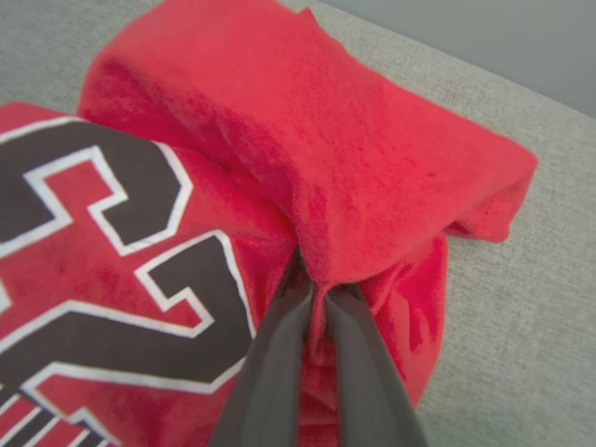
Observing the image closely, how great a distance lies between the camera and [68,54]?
5.82 inches

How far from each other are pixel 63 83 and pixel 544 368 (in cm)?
25.0

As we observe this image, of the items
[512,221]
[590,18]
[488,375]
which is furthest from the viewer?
[590,18]

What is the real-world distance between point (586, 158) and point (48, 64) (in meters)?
0.285

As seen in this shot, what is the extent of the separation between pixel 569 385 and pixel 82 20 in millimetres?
289

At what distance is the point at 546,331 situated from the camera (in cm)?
12.6

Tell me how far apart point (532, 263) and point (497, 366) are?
0.164ft

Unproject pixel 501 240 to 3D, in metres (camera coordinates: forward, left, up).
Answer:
(0.134, -0.092, -0.008)

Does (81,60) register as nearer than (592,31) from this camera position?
Yes

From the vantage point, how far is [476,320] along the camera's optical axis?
126 mm

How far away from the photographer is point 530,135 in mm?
160

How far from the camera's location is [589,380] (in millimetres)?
122

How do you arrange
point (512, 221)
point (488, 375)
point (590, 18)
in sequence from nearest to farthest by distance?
point (488, 375), point (512, 221), point (590, 18)

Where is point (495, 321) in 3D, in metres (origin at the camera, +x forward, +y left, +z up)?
(0.126, -0.084, -0.042)

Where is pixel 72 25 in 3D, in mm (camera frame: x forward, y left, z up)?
(155, 117, 103)

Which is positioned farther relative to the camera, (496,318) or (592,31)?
(592,31)

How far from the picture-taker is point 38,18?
154mm

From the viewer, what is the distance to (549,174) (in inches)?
6.01

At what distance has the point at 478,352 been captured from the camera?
0.122 meters

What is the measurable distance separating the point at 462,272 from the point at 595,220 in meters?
0.084

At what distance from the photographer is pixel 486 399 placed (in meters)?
0.117

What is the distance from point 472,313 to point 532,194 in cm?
7.1

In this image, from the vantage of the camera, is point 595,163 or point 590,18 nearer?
point 595,163
